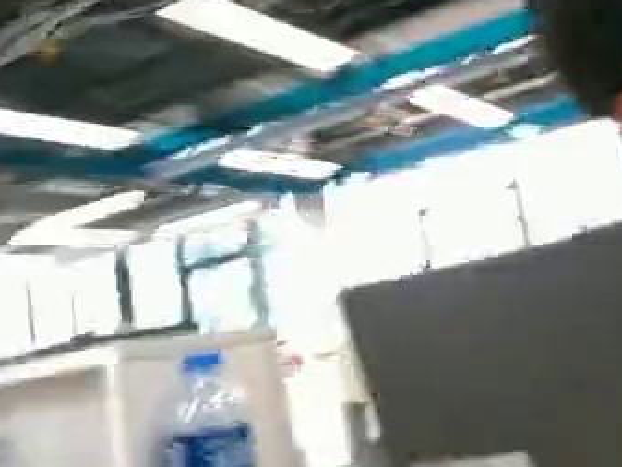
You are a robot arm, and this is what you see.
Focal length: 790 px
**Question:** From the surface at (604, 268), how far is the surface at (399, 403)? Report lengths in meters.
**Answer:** 0.126

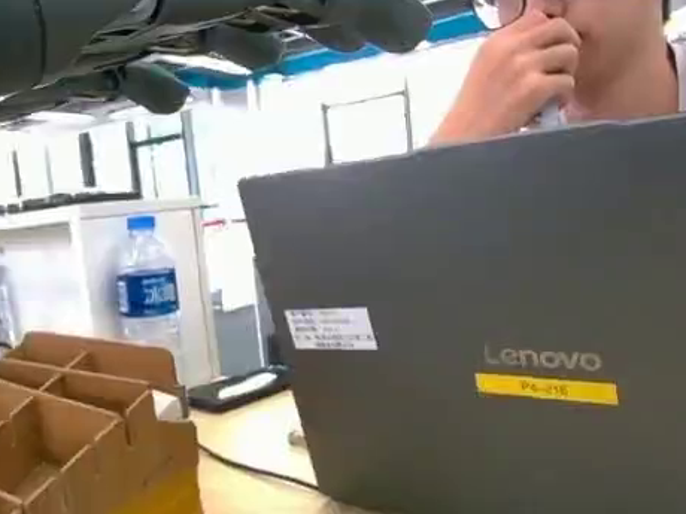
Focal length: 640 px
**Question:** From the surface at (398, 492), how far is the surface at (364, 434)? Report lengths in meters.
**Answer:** 0.048

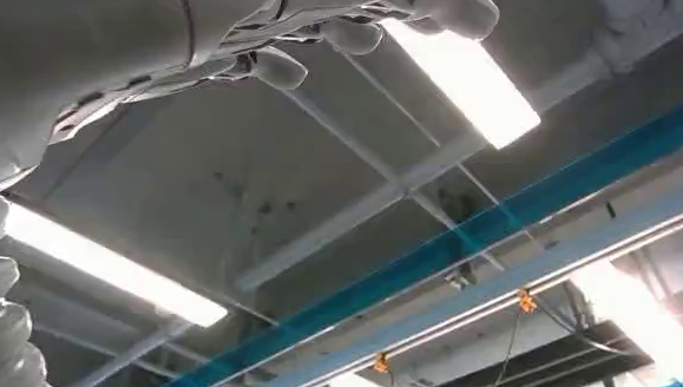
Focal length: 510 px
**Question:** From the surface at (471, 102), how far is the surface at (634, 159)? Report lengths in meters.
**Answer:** 0.811

